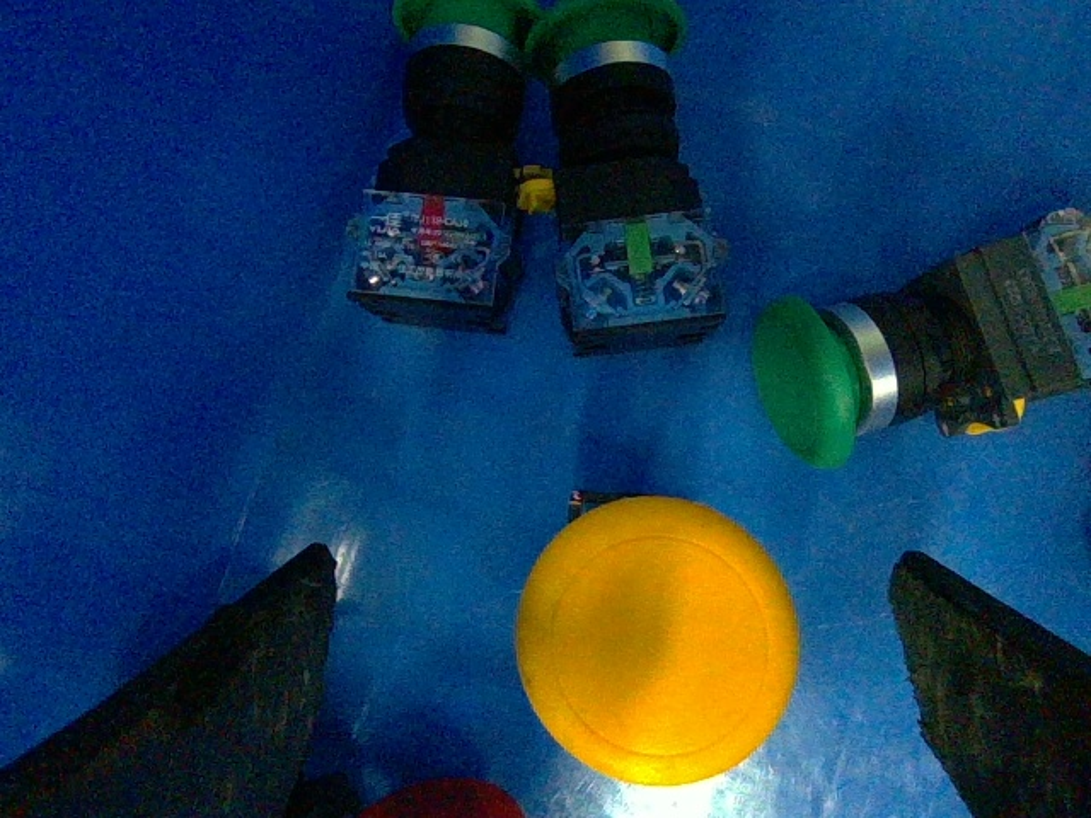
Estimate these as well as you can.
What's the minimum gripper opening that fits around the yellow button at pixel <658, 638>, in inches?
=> My estimate is 1.5 inches.
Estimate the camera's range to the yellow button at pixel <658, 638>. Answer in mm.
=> Somewhere near 88 millimetres.
